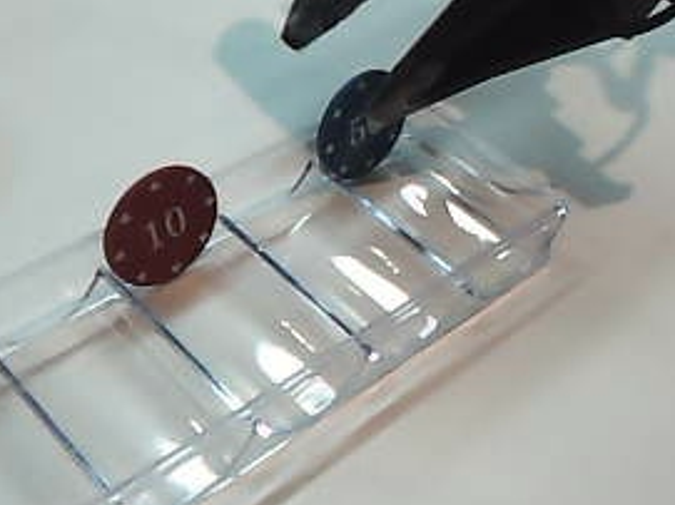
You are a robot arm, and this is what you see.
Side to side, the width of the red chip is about 0.037 m.
